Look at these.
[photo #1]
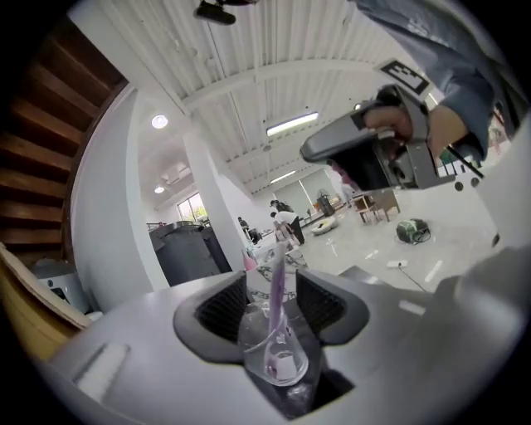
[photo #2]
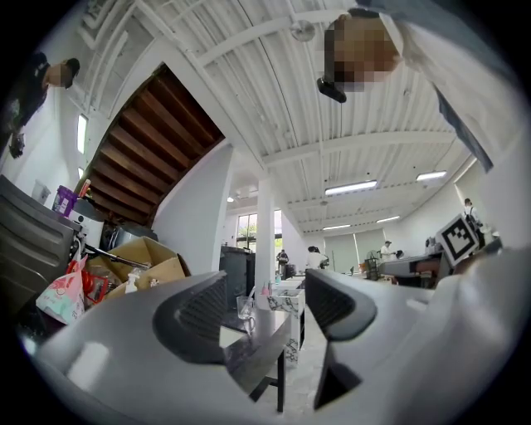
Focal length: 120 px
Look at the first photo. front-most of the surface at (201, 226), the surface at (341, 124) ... the surface at (341, 124)
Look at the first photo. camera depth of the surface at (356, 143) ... 9.0 cm
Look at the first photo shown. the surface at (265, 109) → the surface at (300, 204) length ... 328.3 cm
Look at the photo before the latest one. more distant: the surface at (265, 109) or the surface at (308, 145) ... the surface at (265, 109)
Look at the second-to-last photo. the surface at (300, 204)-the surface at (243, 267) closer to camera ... the surface at (243, 267)
